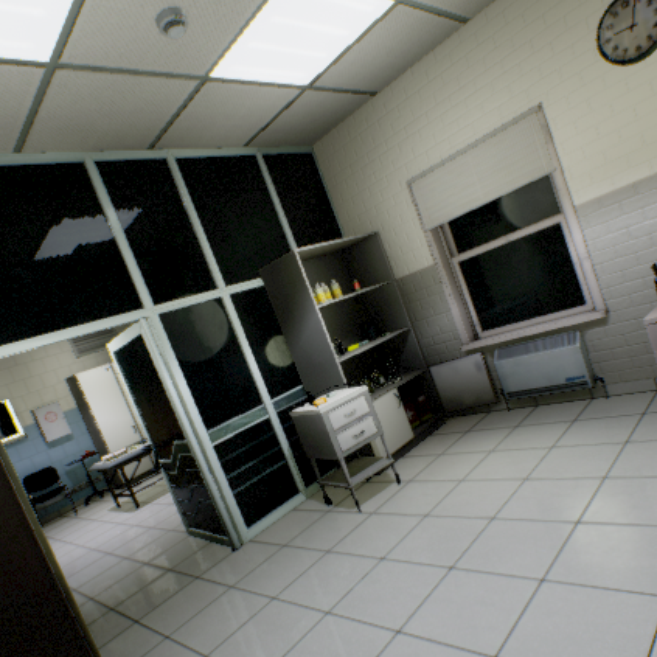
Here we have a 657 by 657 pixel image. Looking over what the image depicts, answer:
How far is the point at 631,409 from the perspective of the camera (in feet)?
12.3

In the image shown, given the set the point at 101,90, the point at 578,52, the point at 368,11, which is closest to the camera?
the point at 101,90

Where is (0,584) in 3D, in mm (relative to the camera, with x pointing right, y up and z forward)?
(-603, -474, 881)

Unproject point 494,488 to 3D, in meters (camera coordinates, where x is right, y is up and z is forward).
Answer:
(1.13, -1.10, 3.28)

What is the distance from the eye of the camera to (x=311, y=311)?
14.4 feet

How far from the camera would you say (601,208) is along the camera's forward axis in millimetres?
3917

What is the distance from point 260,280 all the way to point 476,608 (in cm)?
336

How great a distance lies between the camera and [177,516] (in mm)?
5469

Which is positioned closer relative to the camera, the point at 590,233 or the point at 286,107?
the point at 590,233

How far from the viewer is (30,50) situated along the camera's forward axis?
2.70 m

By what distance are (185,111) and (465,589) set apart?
3706 mm

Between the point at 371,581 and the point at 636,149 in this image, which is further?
the point at 636,149

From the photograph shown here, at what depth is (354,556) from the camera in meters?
3.05

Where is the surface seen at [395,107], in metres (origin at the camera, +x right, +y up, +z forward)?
(0.63, 2.05, 4.89)

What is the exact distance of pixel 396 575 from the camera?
105 inches

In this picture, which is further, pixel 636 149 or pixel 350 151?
pixel 350 151

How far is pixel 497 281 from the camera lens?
4.75 meters

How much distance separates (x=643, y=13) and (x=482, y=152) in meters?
1.33

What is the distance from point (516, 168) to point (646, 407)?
2.15 meters

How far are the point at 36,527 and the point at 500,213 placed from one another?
4497 mm

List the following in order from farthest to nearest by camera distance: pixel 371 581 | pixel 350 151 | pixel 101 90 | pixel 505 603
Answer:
pixel 350 151
pixel 101 90
pixel 371 581
pixel 505 603

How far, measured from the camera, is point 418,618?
7.33 feet

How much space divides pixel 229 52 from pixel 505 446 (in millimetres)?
3476
